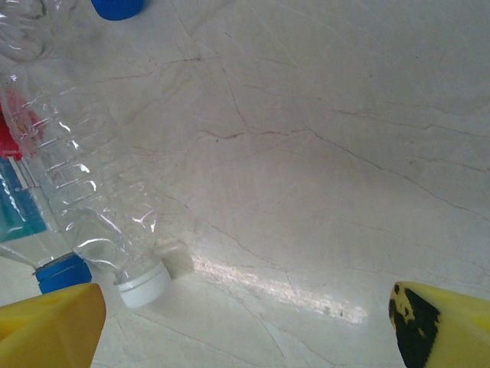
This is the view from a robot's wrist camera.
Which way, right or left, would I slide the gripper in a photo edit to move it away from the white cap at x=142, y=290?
right
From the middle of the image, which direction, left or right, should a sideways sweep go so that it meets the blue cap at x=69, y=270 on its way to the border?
left
